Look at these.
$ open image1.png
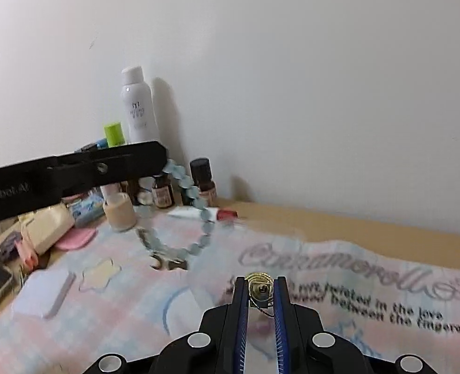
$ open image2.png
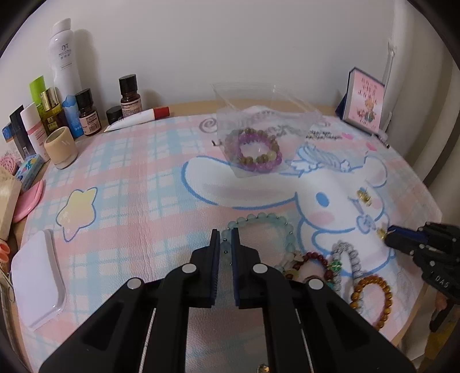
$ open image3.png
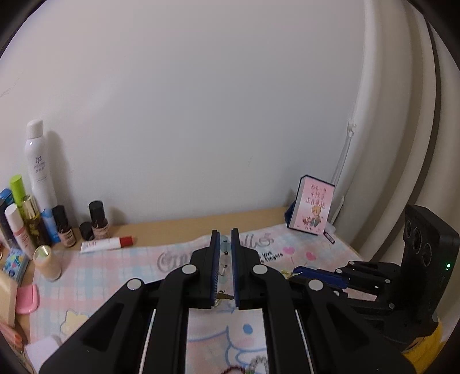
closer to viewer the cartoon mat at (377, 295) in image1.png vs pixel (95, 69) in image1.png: the cartoon mat at (377, 295) in image1.png
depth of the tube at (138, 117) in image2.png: 24 cm
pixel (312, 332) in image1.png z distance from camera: 8 cm
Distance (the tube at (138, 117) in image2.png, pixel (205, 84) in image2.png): 16 cm
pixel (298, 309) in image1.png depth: 9 cm
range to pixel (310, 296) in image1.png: 27 cm
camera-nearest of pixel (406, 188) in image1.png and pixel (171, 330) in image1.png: pixel (171, 330) in image1.png
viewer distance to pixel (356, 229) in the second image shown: 15 cm
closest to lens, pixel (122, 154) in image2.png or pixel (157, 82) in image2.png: pixel (122, 154) in image2.png
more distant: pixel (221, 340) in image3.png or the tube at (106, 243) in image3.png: the tube at (106, 243) in image3.png
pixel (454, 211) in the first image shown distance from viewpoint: 32 cm
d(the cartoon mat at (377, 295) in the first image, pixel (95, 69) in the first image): 62 cm
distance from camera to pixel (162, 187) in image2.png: 16 cm
